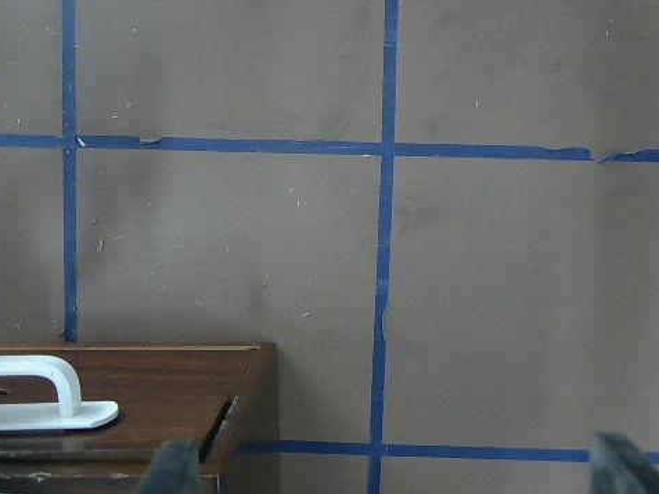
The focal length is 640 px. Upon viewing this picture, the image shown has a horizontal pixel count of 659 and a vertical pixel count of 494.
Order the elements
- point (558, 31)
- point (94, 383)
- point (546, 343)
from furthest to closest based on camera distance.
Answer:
point (546, 343)
point (558, 31)
point (94, 383)

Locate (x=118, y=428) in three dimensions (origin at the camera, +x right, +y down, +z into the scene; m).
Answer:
(-0.119, 0.102, 0.369)

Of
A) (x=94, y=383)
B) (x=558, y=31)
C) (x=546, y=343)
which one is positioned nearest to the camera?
(x=94, y=383)

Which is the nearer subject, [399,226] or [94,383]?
[94,383]

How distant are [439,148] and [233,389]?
0.755ft

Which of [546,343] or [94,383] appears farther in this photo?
[546,343]

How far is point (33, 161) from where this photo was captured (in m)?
0.497

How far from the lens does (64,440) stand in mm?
364

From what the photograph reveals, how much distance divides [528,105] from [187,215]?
27.2 cm

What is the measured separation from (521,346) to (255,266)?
0.710 ft

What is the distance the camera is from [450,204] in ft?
1.605

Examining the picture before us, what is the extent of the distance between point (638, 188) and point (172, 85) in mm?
363

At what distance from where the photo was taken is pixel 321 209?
49.4cm

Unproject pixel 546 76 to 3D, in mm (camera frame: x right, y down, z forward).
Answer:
(162, -127, 473)

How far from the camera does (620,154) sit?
479 millimetres

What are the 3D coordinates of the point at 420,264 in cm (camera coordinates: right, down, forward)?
(7.0, 1.4, 49.7)

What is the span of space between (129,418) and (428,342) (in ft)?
0.762

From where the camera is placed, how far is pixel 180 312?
50.9 cm

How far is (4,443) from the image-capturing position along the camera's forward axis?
14.32 inches

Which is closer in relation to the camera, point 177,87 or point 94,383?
point 94,383

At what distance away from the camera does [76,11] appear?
479 mm

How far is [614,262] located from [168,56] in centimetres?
37.5

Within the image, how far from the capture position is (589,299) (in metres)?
0.496
